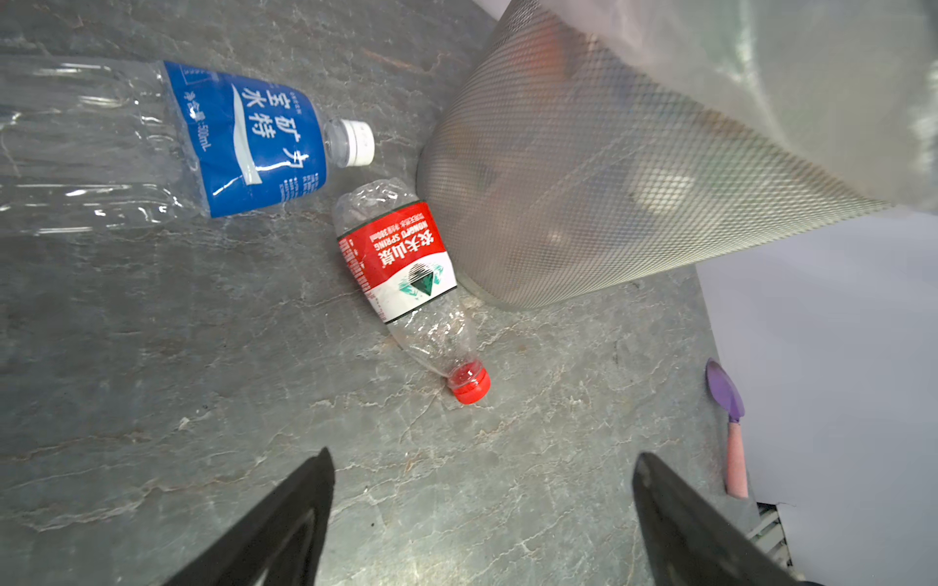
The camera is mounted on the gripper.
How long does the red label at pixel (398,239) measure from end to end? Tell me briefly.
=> Looks like 67 mm.
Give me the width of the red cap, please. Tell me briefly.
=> Around 30 mm across.
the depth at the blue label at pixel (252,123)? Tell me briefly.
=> That's 191 mm.
